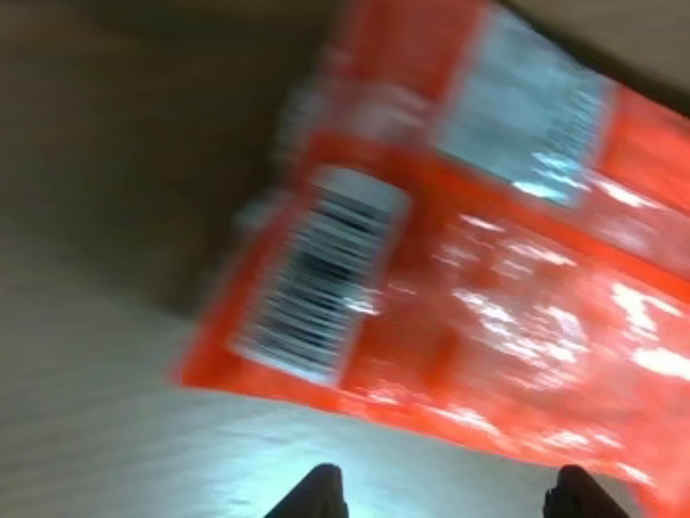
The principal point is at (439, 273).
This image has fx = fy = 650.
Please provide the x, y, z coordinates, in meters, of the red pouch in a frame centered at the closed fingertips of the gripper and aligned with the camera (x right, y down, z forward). (0.023, -0.032, 0.035)
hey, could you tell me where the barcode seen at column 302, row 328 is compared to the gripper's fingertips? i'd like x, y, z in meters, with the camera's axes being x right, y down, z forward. (-0.027, -0.023, 0.033)
